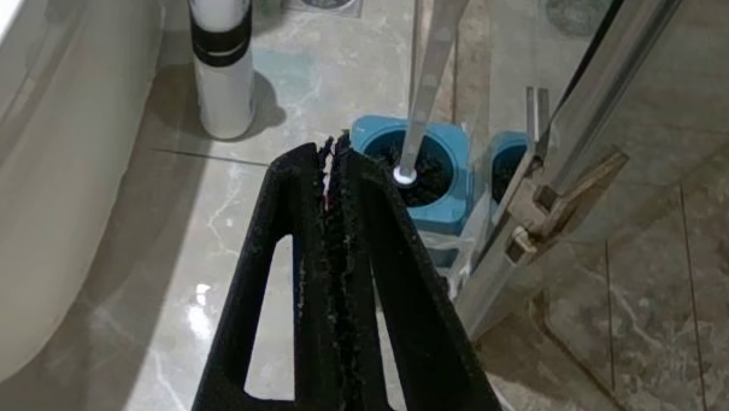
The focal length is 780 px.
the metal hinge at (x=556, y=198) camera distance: 47.2 cm.
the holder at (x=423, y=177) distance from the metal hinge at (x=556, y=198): 19.5 cm.
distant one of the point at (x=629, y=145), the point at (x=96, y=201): The point at (x=96, y=201).
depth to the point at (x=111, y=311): 74.1 cm.
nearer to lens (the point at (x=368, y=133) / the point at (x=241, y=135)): The point at (x=368, y=133).
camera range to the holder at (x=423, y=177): 65.6 cm.
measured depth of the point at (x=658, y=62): 37.1 cm.
